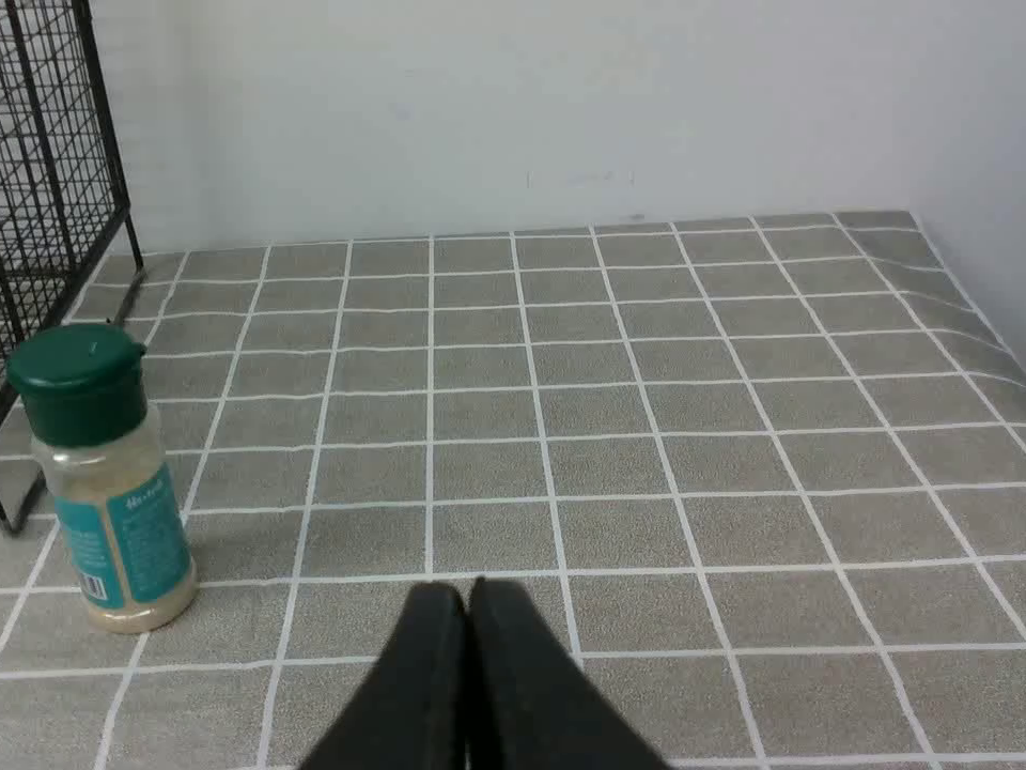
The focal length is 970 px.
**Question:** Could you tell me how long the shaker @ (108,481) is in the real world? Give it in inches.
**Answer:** Around 4.3 in, longest side.

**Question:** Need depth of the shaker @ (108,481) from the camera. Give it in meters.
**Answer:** The shaker @ (108,481) sits about 0.299 m away.

